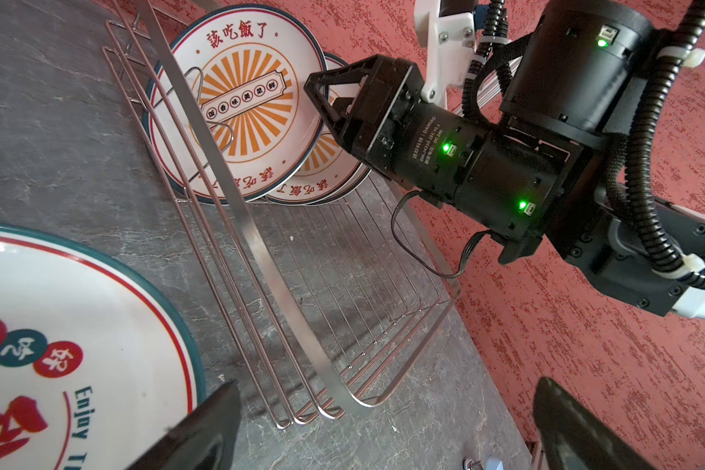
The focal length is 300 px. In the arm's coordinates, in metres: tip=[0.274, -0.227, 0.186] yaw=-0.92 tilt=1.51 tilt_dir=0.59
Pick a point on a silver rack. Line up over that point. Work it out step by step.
Silver rack: at (269, 270)
Spot straight below the gripper: below the image
Error right in the image ~ -0.030 m
Error up in the image ~ 0.088 m
Image right, in the arm's axes = (cos(yaw), sin(yaw)) = (cos(-0.92), sin(-0.92)) = (0.606, -0.796)
Image up, in the arm's axes = (-sin(yaw), cos(yaw)) = (0.796, 0.606)
Move = error right * image right + error up * image up = -0.030 * (0.606, -0.796) + 0.088 * (0.796, 0.606) = (0.052, 0.077) m
Target = tip + move = (0.274, -0.227) + (0.052, 0.077) = (0.326, -0.150) m
Distance to move = sqrt(0.052**2 + 0.077**2) = 0.093 m
Lined up already (within 0.02 m)? 0.093 >= 0.02, so no
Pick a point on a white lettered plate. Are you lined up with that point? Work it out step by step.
White lettered plate: at (83, 292)
Spot straight below the gripper: below the image
Error right in the image ~ -0.097 m
Error up in the image ~ 0.078 m
Image right, in the arm's axes = (cos(yaw), sin(yaw)) = (cos(-0.92), sin(-0.92)) = (0.606, -0.796)
Image up, in the arm's axes = (-sin(yaw), cos(yaw)) = (0.796, 0.606)
Move = error right * image right + error up * image up = -0.097 * (0.606, -0.796) + 0.078 * (0.796, 0.606) = (0.003, 0.124) m
Target = tip + move = (0.274, -0.227) + (0.003, 0.124) = (0.277, -0.103) m
Distance to move = sqrt(0.003**2 + 0.124**2) = 0.124 m
Lined up (within 0.02 m)? 0.124 >= 0.02, so no
